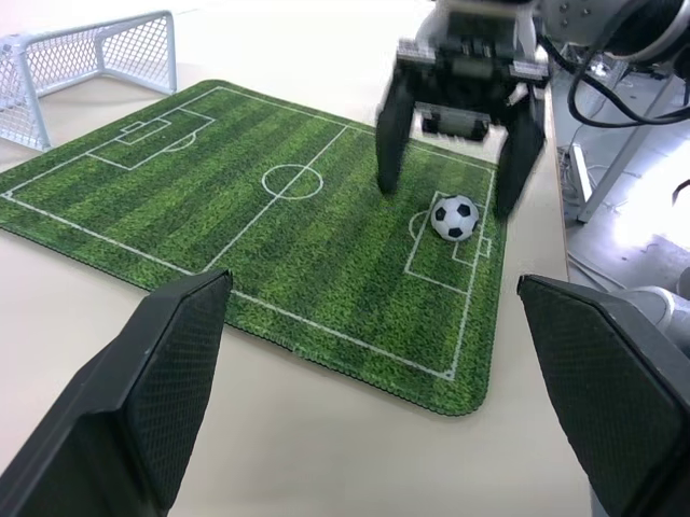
Q1. Report the depth value at the surface at (18,372).
A1. 0.130 metres

Q2. distance from the surface at (276,123) to the surface at (386,182)?
A2. 0.107 metres

Q3. distance camera the surface at (65,337)
A3. 0.142 metres

Q4. Please compute the straight-line distance between the surface at (145,162) and the surface at (65,337).
A4. 0.118 metres

Q5. How far would I have to move to get from the surface at (18,372) to the surface at (82,35) in a straight line?
A5. 0.228 metres

Q6. does the surface at (386,182) sit further than 0.5 metres away from the lens
True or false?
A6. False

